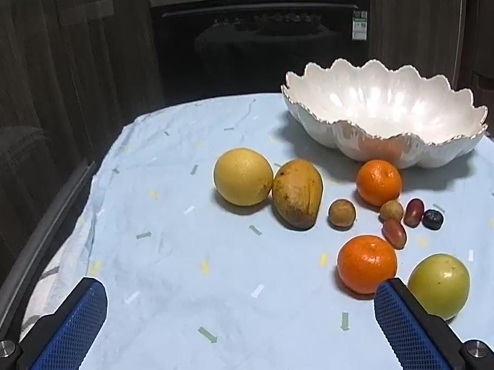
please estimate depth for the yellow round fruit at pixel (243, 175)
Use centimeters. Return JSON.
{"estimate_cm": 28.9}
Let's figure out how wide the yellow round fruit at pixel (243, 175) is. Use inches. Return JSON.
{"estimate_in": 2.2}
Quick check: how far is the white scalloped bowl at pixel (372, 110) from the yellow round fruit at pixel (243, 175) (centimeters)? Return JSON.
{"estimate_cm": 30.2}
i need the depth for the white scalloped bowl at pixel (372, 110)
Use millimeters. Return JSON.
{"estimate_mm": 478}
